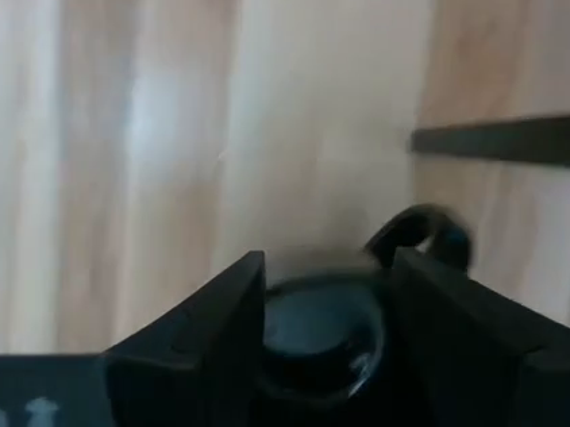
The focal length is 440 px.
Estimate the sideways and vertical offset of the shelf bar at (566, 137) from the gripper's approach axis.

59mm to the right; 32mm up

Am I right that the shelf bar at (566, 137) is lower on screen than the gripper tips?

no

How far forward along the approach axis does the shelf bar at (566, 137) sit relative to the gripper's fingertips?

9mm

